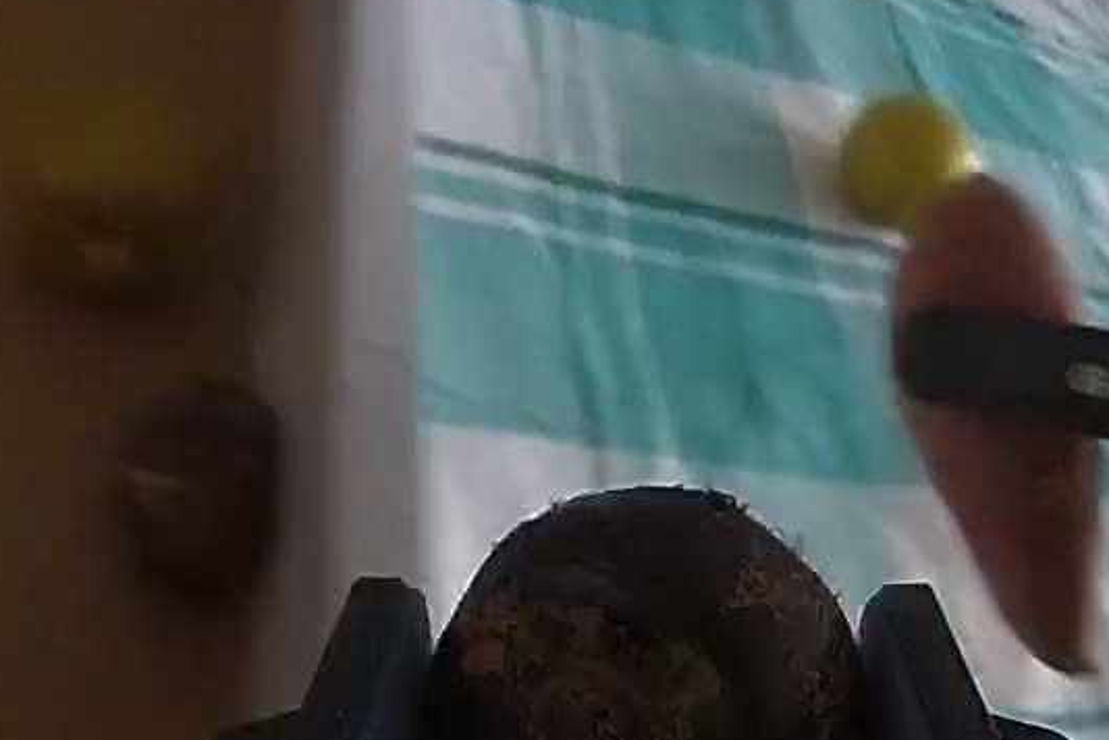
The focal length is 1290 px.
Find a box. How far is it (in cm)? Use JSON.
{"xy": [362, 75], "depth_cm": 24.0}
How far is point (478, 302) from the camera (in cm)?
35.3
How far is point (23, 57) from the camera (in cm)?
31.6
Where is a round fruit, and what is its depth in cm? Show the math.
Pixel: (646, 709)
Edge pixels: (428, 705), (864, 705)
Size in the image = 864 - 428 = 436 px
True size ≈ 3.8 cm
Depth = focal length * true size / size in the image = 1290 * 3.8 / 436 = 11.2 cm
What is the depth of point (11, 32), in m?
0.318
